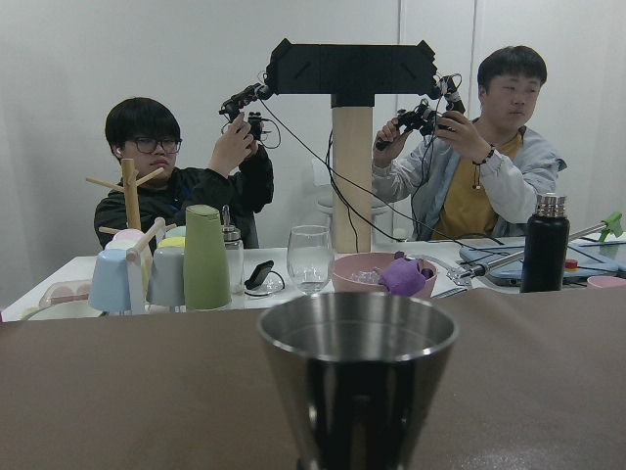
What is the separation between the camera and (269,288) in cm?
99.0

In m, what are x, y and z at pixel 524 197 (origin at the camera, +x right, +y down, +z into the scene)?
(0.586, -0.112, 1.262)

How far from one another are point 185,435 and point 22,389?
0.195 meters

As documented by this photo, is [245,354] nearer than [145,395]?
No

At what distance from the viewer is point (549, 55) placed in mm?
2565

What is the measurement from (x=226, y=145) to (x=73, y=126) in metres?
1.434

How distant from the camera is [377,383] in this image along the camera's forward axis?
171 mm

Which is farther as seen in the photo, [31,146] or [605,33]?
[605,33]

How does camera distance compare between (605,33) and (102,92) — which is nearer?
(102,92)

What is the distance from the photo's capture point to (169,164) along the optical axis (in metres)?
1.371

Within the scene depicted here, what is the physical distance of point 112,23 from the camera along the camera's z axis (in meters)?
2.185

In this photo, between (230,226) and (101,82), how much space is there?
1.821 meters

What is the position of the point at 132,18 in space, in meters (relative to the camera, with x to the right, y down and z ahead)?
(-0.874, -1.060, 2.192)

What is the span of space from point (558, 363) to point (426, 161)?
1.273m

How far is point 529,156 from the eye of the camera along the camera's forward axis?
1449 mm

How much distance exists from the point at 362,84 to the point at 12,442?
104.0 cm

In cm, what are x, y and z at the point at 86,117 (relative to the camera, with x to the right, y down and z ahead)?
(-113.2, -60.2, 226.8)

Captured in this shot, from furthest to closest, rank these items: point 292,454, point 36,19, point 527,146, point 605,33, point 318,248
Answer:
1. point 605,33
2. point 36,19
3. point 527,146
4. point 318,248
5. point 292,454

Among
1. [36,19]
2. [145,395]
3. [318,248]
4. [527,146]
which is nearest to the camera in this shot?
[145,395]

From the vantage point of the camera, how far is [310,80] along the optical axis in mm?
1150

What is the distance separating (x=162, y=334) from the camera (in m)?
0.564

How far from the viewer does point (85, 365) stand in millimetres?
493

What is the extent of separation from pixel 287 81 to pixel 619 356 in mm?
924
